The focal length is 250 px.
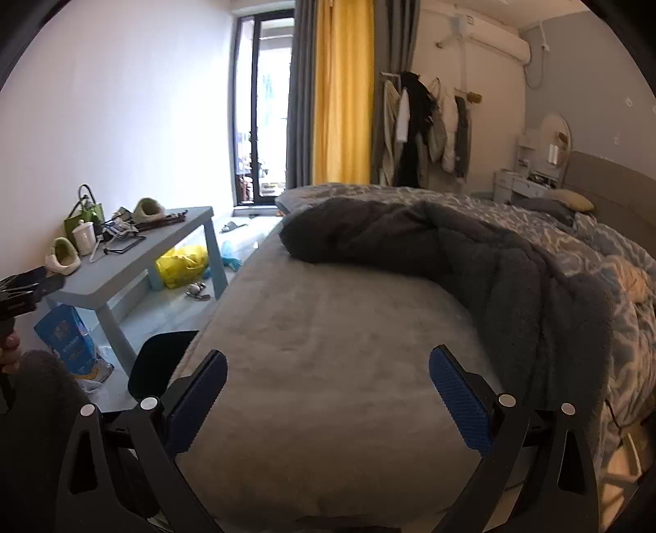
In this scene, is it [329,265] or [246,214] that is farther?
[246,214]

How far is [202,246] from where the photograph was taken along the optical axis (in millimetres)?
1450

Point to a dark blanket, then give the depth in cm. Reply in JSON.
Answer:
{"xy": [472, 254], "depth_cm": 40.7}

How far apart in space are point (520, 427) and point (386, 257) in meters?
0.485

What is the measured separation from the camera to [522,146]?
1.665 meters

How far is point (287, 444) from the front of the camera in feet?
0.690

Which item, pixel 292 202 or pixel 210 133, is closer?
pixel 292 202

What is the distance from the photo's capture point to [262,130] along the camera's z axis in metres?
2.132

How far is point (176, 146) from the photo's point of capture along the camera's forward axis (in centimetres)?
132.7

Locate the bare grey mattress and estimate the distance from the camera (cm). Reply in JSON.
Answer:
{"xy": [328, 349], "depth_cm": 33.3}

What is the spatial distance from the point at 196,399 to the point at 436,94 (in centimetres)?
225.5

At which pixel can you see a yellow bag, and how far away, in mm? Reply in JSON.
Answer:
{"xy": [183, 267], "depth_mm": 1250}

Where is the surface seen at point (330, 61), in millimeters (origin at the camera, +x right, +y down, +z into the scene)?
(19, -1735, 1480)

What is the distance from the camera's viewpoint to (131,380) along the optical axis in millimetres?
420

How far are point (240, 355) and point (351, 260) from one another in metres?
0.362

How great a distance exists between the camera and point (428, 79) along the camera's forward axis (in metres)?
1.497

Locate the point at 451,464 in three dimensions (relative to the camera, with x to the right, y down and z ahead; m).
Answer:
(0.125, 0.190, 0.180)

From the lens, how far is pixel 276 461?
0.635ft

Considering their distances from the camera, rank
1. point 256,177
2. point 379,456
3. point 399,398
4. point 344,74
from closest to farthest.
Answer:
point 379,456 → point 399,398 → point 344,74 → point 256,177

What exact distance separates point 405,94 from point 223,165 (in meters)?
1.737
